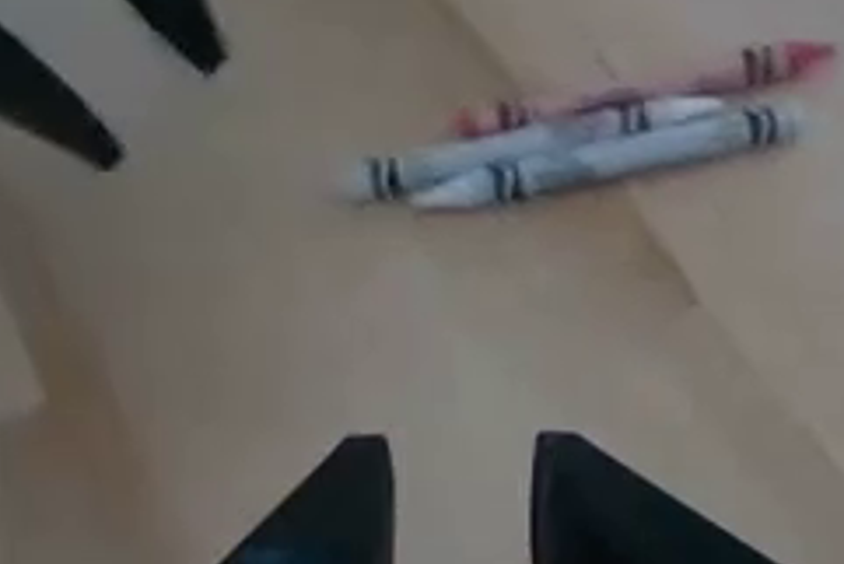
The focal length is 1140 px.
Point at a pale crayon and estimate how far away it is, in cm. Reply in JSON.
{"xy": [775, 61], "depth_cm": 27.8}
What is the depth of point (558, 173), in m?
0.27
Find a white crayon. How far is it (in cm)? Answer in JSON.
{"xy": [758, 127], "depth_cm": 26.9}
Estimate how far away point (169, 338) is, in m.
0.27
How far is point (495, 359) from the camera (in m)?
0.25
